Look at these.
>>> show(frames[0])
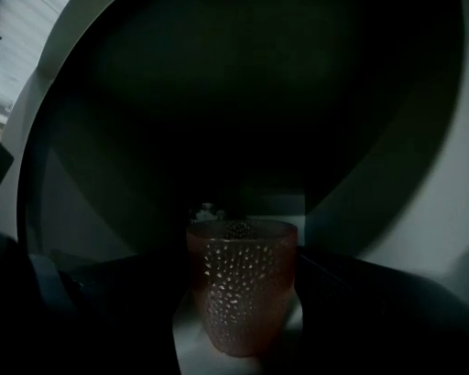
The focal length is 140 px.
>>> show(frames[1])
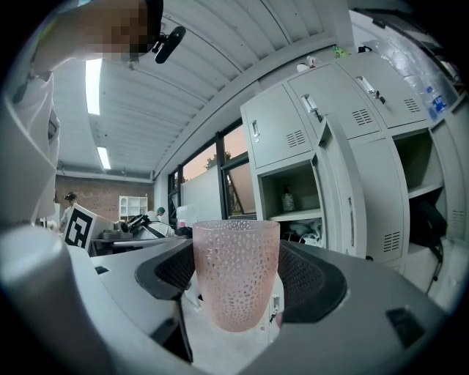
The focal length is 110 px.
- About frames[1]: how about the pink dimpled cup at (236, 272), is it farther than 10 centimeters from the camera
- No.
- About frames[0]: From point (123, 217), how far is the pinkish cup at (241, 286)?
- Approximately 15.5 centimeters.
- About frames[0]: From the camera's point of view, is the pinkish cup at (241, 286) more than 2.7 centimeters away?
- Yes.
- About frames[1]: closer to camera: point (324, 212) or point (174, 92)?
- That would be point (324, 212).
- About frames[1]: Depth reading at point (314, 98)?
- Approximately 34.0 centimeters.
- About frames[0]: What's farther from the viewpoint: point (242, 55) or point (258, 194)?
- Point (258, 194) is further.
